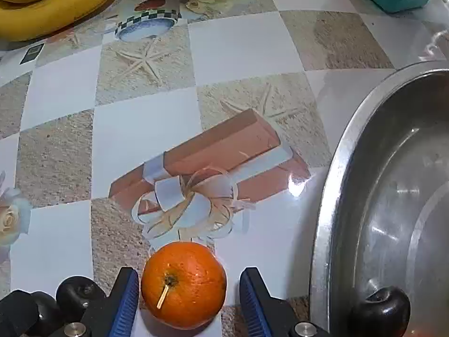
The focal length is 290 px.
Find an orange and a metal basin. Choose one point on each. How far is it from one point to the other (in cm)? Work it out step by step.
Orange: pixel (183, 284), depth ~ 10.8 cm
Metal basin: pixel (324, 235), depth ~ 9.8 cm
Gap in the image plane ~ 5.5 cm
Depth gap = 10.8 - 9.8 = 1.0 cm
Total distance = sqrt(gap in the image plane**2 + depth gap**2) = sqrt(5.5**2 + 1.0**2) = 5.6 cm
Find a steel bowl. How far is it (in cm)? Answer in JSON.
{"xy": [425, 169], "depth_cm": 12.1}
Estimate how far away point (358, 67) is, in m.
0.14
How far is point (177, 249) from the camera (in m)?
0.12
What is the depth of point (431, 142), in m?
0.12
